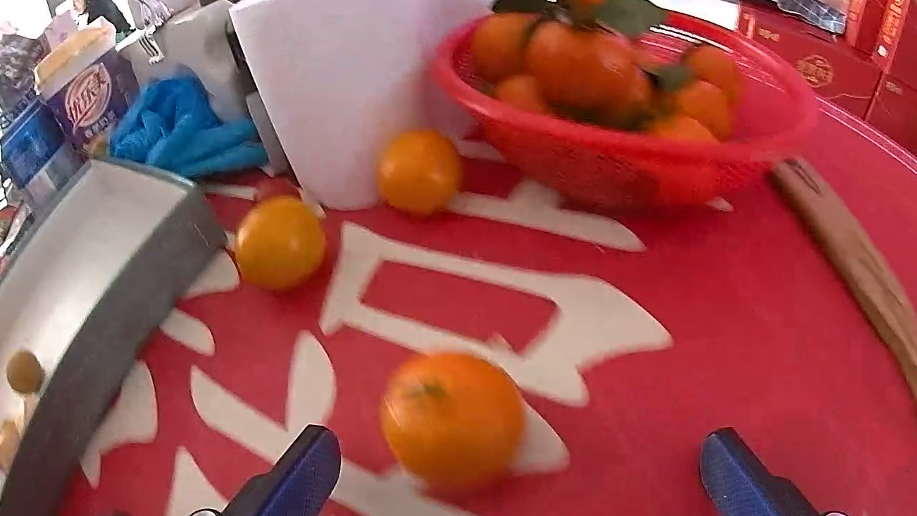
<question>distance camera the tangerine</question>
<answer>Around 95 mm</answer>
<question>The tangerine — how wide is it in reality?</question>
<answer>Around 35 mm</answer>
